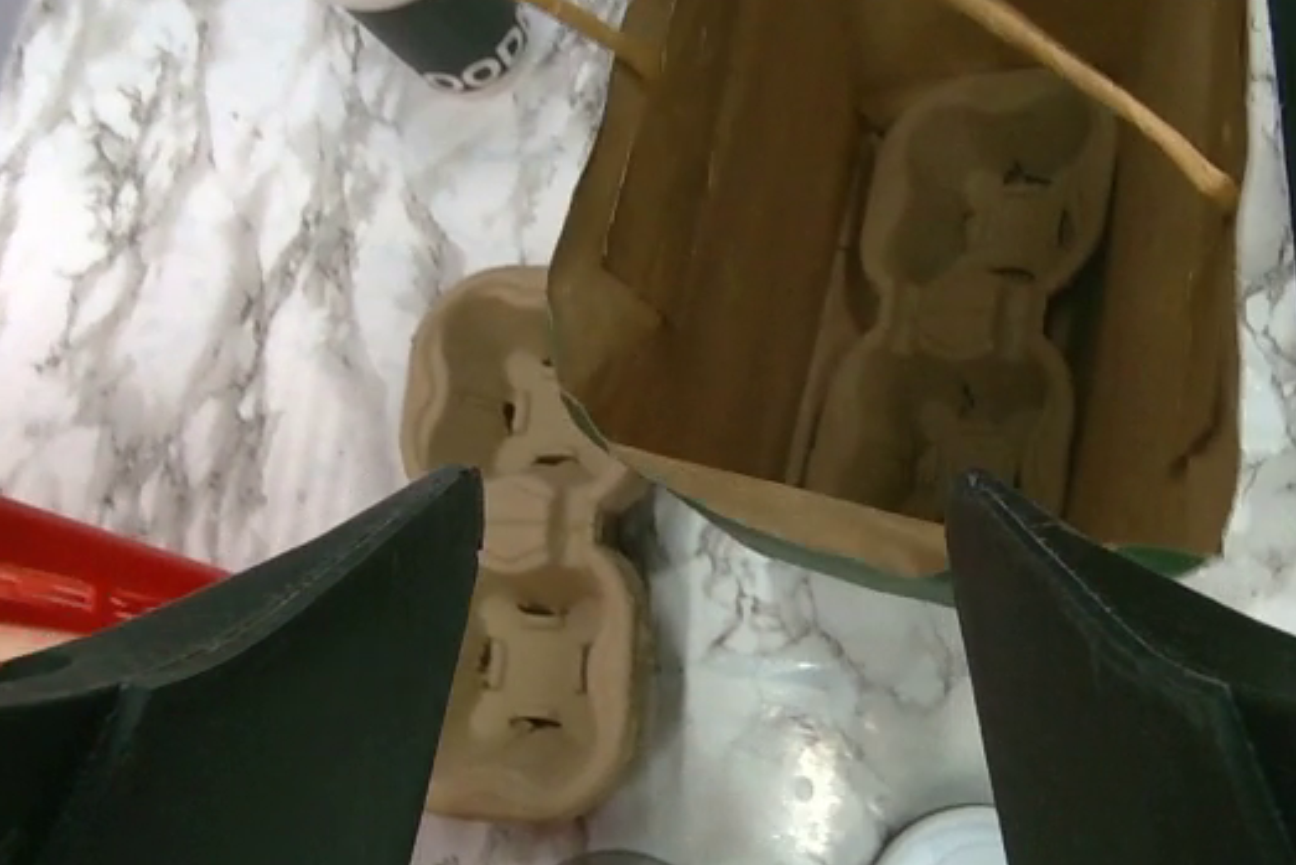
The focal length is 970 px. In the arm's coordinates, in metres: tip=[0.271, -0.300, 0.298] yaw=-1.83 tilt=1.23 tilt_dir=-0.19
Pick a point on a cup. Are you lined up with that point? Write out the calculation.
Cup: at (452, 26)
Spot straight below the gripper: (874, 640)
Error right in the image ~ -0.175 m
Error up in the image ~ 0.271 m
Image right, in the arm's axes = (cos(yaw), sin(yaw)) = (cos(-1.83), sin(-1.83)) = (-0.256, -0.967)
Image up, in the arm's axes = (-sin(yaw), cos(yaw)) = (0.967, -0.256)
Move = error right * image right + error up * image up = -0.175 * (-0.256, -0.967) + 0.271 * (0.967, -0.256) = (0.307, 0.100) m
Goal = tip + move = (0.271, -0.300) + (0.307, 0.100) = (0.578, -0.200) m
Distance to move = sqrt(0.307**2 + 0.100**2) = 0.323 m
Lined up (within 0.02 m)? 0.323 >= 0.02, so no
